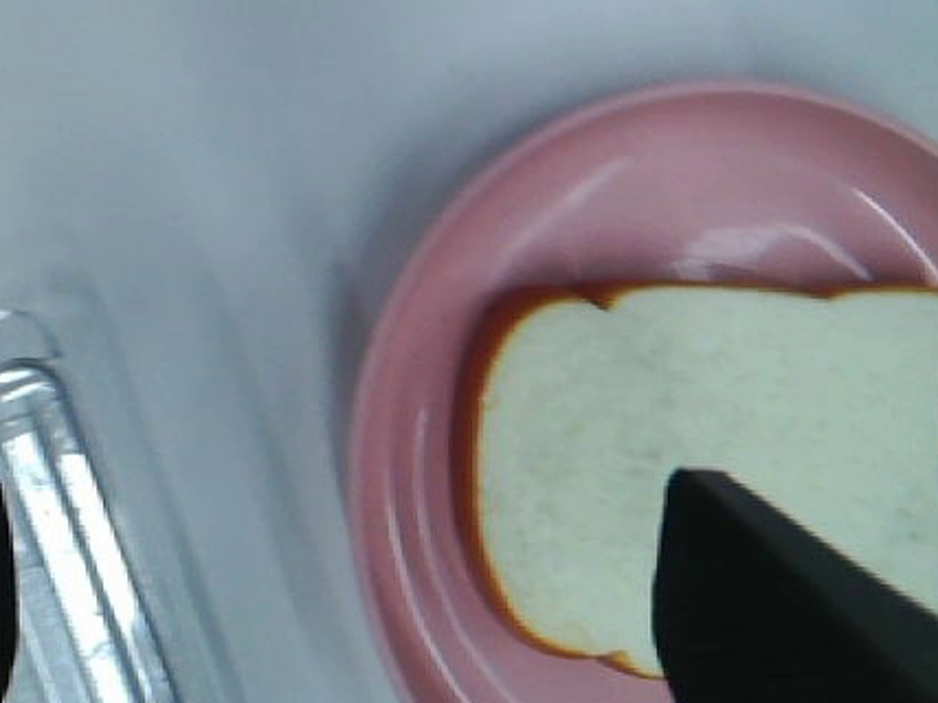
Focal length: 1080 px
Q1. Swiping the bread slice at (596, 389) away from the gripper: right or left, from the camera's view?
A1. Right.

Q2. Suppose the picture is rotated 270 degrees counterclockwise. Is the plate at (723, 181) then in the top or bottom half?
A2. Bottom.

